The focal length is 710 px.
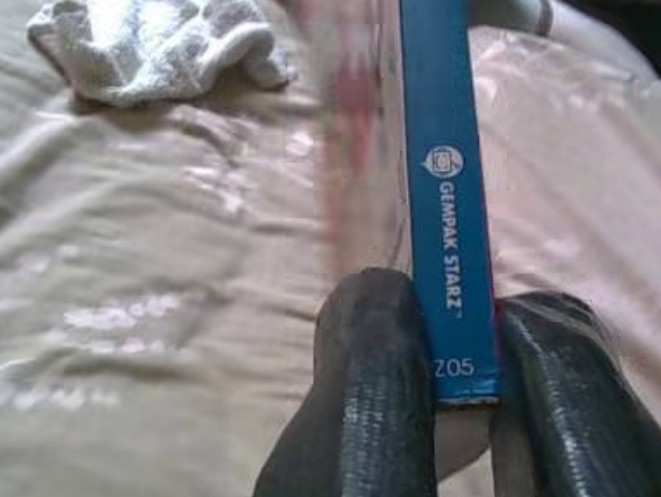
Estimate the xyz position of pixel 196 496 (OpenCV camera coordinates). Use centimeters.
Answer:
(-6.8, 12.6, 35.9)

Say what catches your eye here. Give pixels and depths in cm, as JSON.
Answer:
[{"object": "crumpled white cloth", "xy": [154, 37], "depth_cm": 56.6}]

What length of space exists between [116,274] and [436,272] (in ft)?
1.248

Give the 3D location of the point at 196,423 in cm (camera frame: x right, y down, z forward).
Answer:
(-7.3, 9.6, 38.9)

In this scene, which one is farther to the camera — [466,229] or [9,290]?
[9,290]

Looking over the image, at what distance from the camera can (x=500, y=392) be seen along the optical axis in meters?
0.082

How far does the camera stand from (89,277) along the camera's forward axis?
1.415 feet

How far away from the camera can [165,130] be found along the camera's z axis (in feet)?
1.758

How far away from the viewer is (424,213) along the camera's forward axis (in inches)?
3.52

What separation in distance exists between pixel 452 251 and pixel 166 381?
0.340 meters

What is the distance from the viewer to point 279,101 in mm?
597

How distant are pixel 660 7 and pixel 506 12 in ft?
0.891

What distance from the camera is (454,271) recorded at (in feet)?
0.286

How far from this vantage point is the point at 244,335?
44.4 centimetres

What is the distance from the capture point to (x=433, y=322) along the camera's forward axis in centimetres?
8.5

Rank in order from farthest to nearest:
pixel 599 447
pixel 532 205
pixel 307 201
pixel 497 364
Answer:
1. pixel 307 201
2. pixel 532 205
3. pixel 497 364
4. pixel 599 447

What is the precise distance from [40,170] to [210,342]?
16.0 centimetres

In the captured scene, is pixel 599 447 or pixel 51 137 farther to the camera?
pixel 51 137
